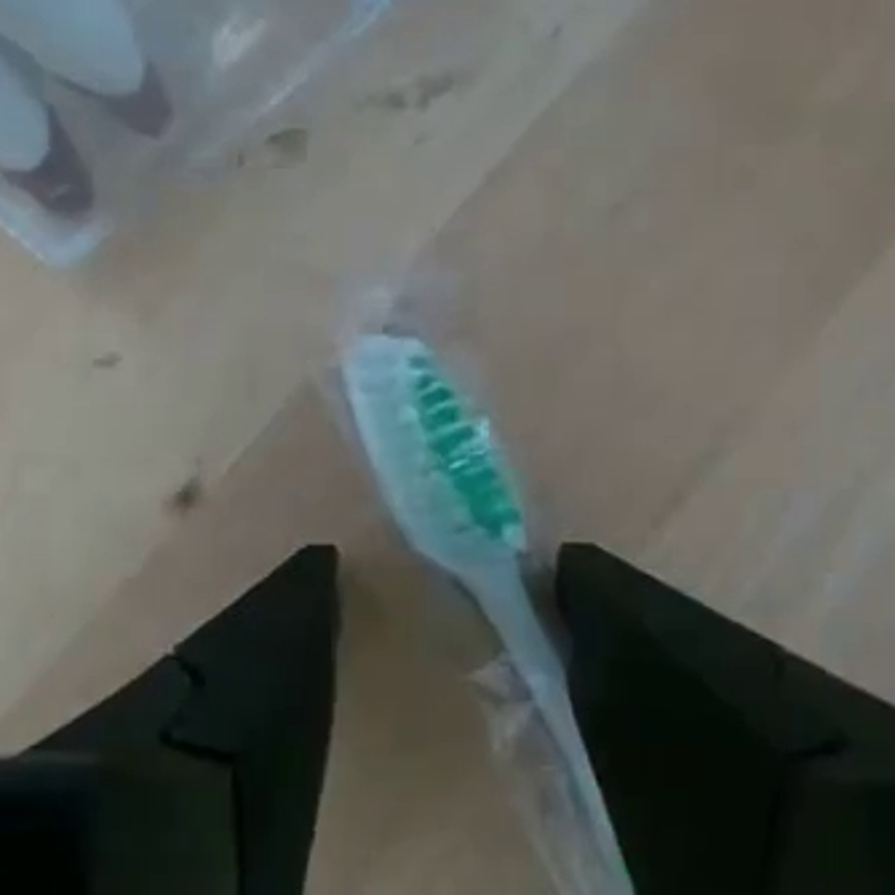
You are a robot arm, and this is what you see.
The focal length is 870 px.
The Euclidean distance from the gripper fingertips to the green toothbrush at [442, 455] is 1.6 centimeters.
